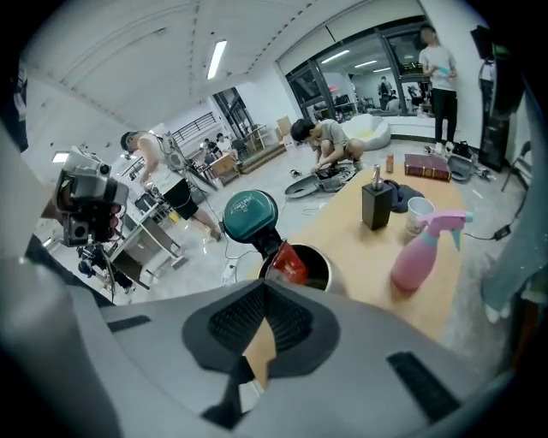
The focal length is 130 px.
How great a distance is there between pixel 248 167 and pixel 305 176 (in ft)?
7.53

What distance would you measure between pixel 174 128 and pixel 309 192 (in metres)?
5.54

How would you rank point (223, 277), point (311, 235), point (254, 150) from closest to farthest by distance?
point (311, 235) → point (223, 277) → point (254, 150)

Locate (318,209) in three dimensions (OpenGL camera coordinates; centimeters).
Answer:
(49.0, 8.9, -122.4)

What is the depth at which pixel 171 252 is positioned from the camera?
1557 millimetres

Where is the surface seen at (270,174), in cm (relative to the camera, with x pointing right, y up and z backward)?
(2.1, 96.2, -273.0)

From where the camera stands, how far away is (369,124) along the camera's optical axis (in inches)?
65.15

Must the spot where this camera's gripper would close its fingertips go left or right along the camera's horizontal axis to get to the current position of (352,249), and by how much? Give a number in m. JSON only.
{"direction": "right", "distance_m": 0.243}

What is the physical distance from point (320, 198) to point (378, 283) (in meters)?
1.20

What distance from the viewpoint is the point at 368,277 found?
250 mm

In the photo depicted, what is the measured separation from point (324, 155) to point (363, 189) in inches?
51.47

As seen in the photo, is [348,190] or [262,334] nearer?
[262,334]

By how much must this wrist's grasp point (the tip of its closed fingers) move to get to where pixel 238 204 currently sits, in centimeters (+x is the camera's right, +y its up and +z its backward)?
(-4.1, 7.4, -9.1)

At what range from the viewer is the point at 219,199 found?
287.2 centimetres

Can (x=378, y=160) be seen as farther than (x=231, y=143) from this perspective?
No

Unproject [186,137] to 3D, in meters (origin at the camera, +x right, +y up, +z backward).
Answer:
(-3.177, 3.108, -3.979)

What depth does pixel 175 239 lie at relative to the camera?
2279mm

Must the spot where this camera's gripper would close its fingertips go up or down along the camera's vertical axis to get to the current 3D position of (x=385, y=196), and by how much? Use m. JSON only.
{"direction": "up", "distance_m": 0.108}

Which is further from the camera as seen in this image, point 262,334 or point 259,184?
point 259,184

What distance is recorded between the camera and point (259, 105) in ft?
11.37

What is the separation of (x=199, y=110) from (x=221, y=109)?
881mm

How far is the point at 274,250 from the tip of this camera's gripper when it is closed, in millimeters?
72

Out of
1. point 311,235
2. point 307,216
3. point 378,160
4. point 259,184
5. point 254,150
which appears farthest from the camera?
point 254,150

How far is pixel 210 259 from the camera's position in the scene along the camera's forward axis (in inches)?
53.47

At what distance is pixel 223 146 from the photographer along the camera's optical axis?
3780 millimetres

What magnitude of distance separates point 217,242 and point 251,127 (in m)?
4.32

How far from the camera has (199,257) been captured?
4.872 feet
